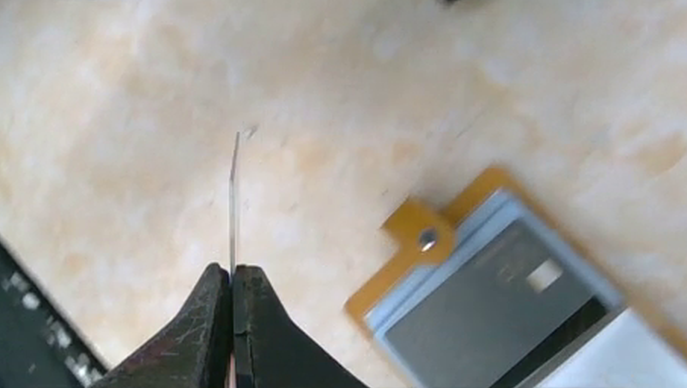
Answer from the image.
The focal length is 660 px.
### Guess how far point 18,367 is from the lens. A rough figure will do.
40 cm

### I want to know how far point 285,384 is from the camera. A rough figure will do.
8 cm

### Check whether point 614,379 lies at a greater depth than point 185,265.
No

